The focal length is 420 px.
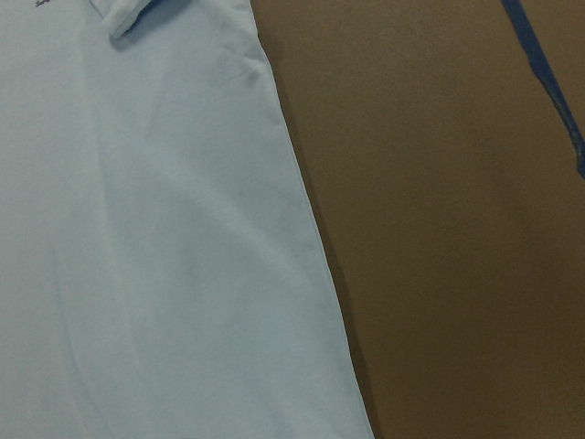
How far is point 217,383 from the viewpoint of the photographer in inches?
10.56

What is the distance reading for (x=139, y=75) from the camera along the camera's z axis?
1.054 ft

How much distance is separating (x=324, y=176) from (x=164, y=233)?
118mm

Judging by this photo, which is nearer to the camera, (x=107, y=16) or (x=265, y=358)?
(x=265, y=358)

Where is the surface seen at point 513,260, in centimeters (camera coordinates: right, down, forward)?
(12.6, 2.4, 24.3)

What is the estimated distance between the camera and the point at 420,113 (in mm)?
269

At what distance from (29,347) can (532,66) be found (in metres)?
0.387

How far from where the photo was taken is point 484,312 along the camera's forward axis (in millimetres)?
242

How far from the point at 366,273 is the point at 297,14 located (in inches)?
7.42

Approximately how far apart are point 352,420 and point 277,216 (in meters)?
0.131

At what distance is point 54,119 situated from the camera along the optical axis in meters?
0.332

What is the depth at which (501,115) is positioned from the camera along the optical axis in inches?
10.16

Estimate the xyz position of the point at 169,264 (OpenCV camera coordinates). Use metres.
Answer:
(-0.085, 0.032, 0.289)

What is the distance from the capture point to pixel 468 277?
247 millimetres

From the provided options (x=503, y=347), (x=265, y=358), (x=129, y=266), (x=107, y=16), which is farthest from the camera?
(x=107, y=16)

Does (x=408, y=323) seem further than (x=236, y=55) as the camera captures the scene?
No

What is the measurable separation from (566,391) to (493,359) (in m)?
0.039

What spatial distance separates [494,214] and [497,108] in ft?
0.217

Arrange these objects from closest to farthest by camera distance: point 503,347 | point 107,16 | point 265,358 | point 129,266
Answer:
point 503,347 → point 265,358 → point 129,266 → point 107,16

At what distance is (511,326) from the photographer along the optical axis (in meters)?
0.238

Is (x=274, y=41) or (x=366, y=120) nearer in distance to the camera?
(x=366, y=120)

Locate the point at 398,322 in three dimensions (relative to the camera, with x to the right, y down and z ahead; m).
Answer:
(0.062, 0.062, 0.252)

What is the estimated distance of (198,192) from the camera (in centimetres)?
29.3
